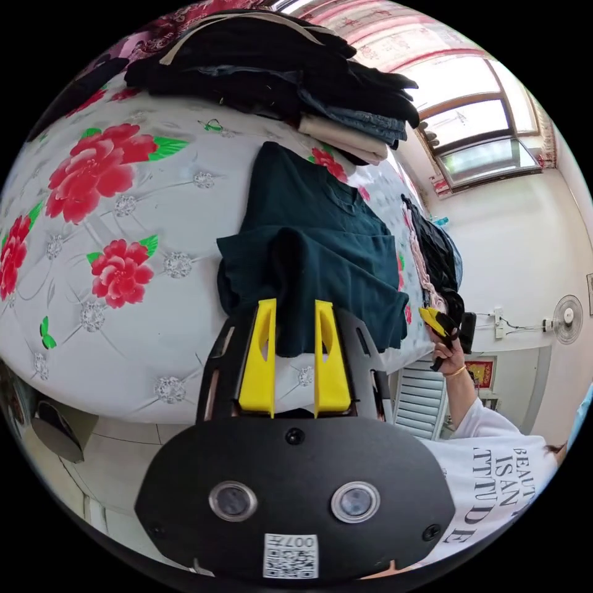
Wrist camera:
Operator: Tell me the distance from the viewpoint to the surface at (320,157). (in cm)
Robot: 35.3 cm
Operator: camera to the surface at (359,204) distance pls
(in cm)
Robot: 40.3 cm
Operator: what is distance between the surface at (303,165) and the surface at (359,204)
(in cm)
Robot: 19.0 cm
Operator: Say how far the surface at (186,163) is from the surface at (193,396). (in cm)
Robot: 29.0 cm
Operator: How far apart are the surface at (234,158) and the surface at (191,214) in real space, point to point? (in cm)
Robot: 12.9 cm
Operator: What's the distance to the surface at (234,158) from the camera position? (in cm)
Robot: 20.8 cm
